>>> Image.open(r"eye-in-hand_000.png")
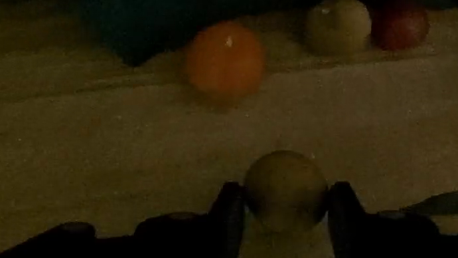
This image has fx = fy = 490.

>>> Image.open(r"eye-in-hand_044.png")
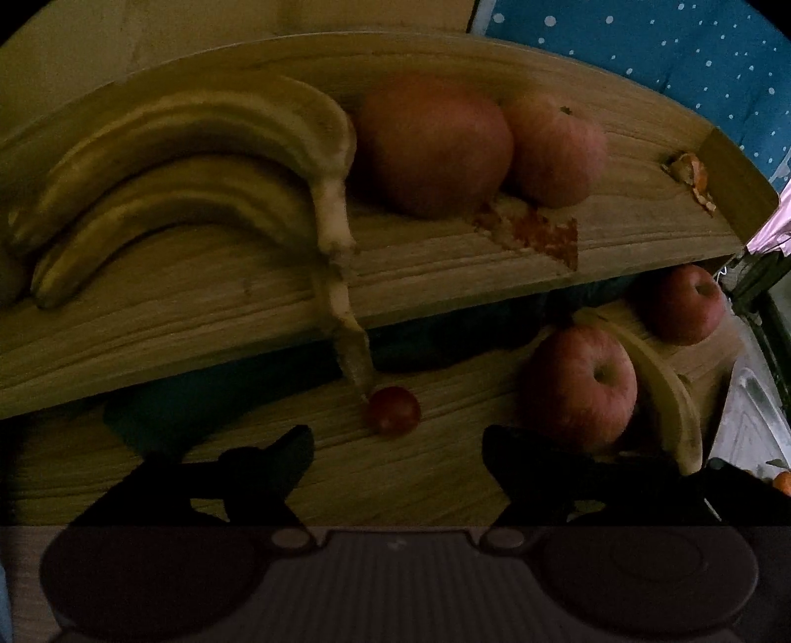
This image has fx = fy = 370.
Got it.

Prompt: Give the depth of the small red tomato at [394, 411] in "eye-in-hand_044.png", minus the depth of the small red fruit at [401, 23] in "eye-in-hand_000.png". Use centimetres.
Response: -4.7 cm

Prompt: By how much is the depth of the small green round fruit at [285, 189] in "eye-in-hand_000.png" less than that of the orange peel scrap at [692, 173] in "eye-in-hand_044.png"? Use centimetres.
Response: 7.6 cm

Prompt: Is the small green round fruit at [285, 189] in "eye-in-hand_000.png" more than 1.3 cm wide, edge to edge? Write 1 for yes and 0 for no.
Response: 1

